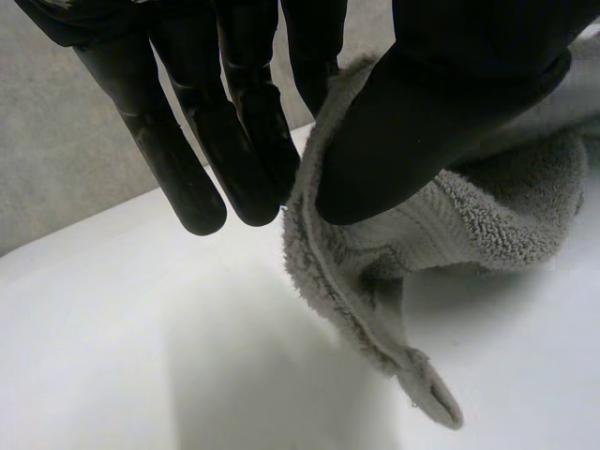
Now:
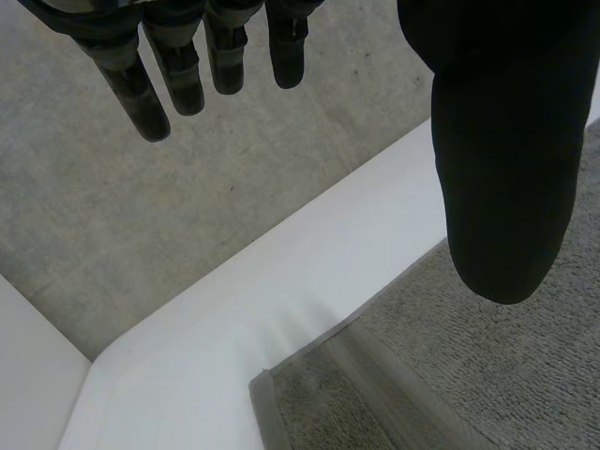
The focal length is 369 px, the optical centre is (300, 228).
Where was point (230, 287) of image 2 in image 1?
[149, 214]
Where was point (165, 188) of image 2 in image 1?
[98, 102]
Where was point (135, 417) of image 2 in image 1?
[25, 318]
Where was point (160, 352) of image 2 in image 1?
[65, 264]
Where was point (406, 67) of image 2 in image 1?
[367, 39]
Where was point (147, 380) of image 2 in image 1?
[46, 286]
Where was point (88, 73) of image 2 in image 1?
out of view
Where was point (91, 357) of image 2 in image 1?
out of view
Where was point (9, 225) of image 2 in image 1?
out of view
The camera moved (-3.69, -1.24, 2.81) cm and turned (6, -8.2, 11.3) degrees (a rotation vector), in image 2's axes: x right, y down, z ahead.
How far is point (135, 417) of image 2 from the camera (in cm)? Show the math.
In image 1: (25, 318)
Lens distortion: small
Corrected for the turn = (25, 318) rotated by (-6, 8.2, -11.3) degrees = (116, 395)
Disparity in y = 395 - 417 = -22 px
Pixels from centre = 395 - 228 = 167 px
Depth = (focal length × move down - pixels from centre × move ahead) / disparity = (369 × (-1.24) - 167 × 2.81) / (-22) = (-457.56 - 469.27) / (-22) = -926.83 / (-22) = 42.1 cm
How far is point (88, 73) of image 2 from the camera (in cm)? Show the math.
In image 1: out of view, so can't triangulate
Depth ≈ 54.0 cm
